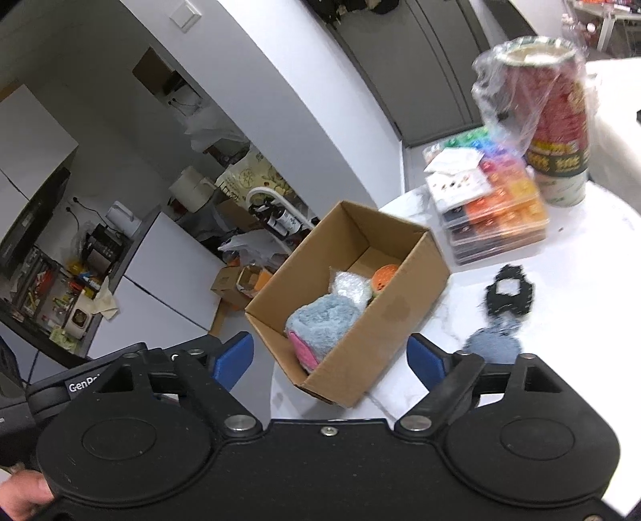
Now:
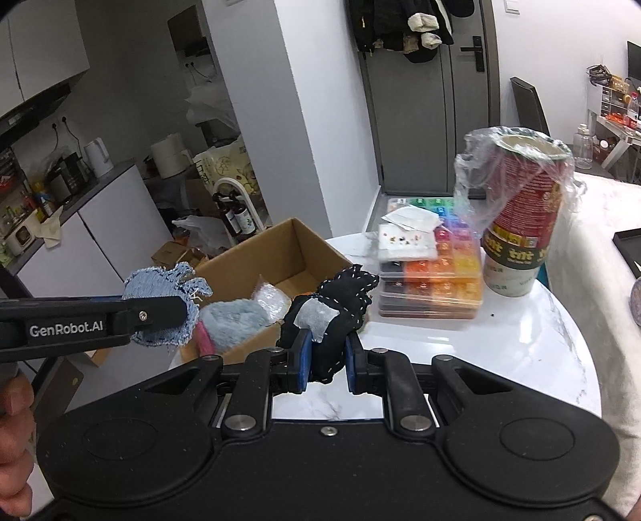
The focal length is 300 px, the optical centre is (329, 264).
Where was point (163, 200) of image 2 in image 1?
[201, 232]
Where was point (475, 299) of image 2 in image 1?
[542, 218]
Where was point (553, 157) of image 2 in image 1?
[564, 57]
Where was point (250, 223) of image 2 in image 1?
[294, 221]
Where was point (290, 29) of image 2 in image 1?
[254, 28]
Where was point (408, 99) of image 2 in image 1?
[393, 50]
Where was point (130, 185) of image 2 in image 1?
[164, 231]
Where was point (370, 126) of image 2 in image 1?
[368, 88]
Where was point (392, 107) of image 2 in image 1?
[381, 63]
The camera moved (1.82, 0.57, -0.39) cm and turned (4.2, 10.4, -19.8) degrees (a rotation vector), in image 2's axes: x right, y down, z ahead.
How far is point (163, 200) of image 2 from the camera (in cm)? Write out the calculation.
Same point in image 1: (201, 232)
Lens distortion: too large to triangulate
Depth ≈ 178.2 cm
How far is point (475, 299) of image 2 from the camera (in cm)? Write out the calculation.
Same point in image 1: (542, 218)
Lens distortion: too large to triangulate
Depth ≈ 32.5 cm
